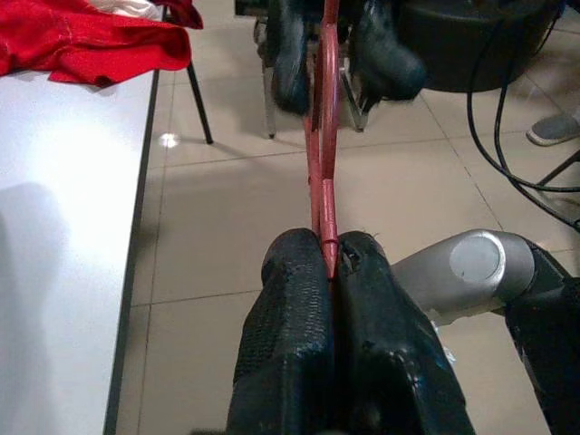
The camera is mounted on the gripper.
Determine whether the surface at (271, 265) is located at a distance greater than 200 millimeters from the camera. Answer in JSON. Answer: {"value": false}
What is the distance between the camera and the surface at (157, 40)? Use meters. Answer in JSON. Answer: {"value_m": 0.512}
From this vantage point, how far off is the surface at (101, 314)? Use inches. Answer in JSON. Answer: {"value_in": 11.0}
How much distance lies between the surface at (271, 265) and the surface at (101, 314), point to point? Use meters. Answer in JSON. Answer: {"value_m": 0.253}
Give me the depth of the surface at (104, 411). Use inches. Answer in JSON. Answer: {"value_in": 9.5}
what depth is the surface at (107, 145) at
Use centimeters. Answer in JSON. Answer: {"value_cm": 39.4}
